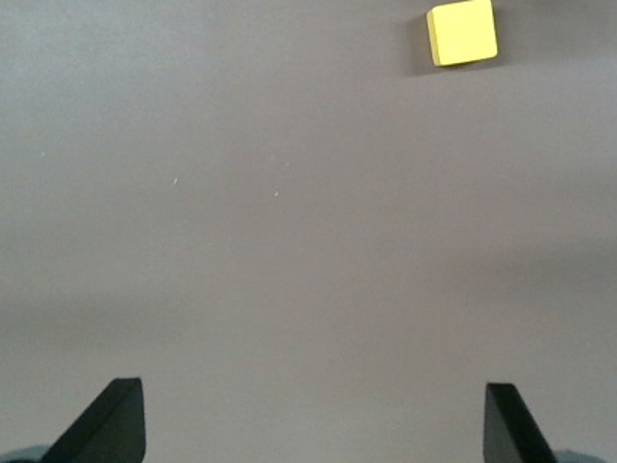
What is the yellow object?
It is a small yellow block.
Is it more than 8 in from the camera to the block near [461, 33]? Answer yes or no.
yes
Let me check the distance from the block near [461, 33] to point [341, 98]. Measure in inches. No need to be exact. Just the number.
5
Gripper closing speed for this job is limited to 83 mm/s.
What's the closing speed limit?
The gripper closing speed limit is 83 mm/s.
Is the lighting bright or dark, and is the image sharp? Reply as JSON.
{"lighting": "bright", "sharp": true}
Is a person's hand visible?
No, no hand is visible.
